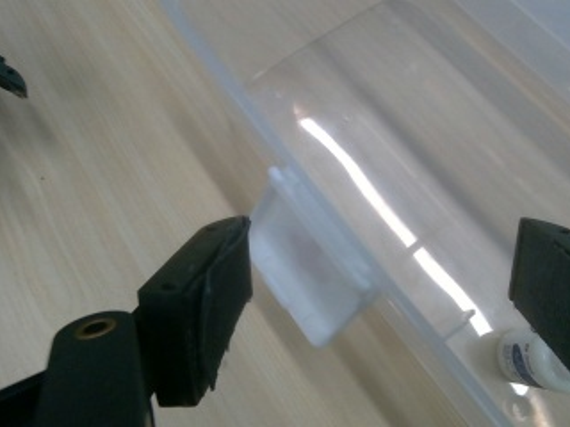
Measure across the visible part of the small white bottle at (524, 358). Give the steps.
Actual size ≈ 3.9 cm
Opposite edges: (504, 335), (552, 390)
Size in pixels = sqrt((552 - 504)^2 + (390 - 335)^2) = 73 px
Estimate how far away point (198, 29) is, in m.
0.300
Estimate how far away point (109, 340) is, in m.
0.061
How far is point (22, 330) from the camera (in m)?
0.232
